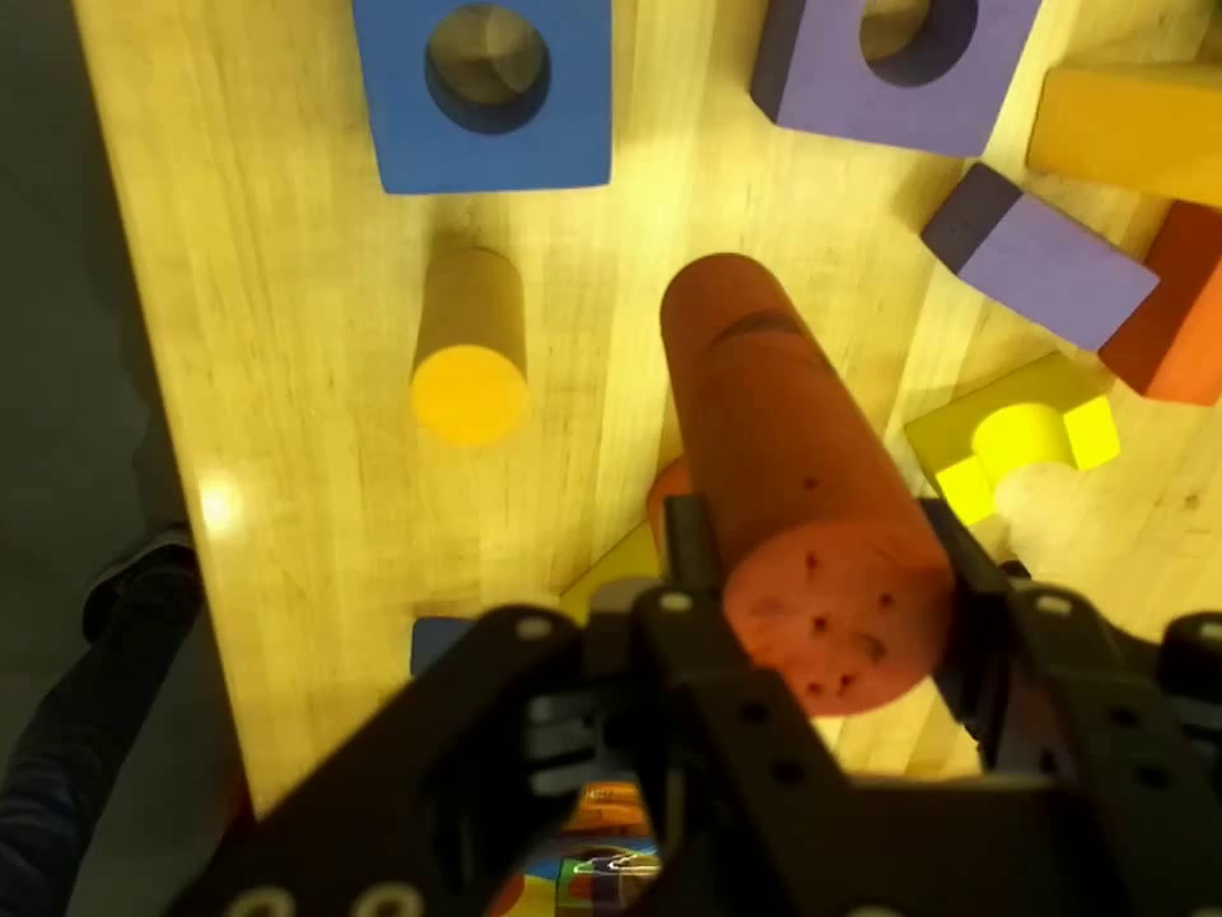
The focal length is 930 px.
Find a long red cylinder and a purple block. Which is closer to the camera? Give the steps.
Long red cylinder: at (836, 603), depth ≈ 13.6 cm
Purple block: at (915, 99), depth ≈ 30.3 cm
Depths: 13.6 < 30.3
Answer: long red cylinder
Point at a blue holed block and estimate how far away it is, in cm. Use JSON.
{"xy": [457, 148], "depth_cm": 29.3}
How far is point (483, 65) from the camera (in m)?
0.314
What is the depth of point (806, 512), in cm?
13.3
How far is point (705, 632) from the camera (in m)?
0.119
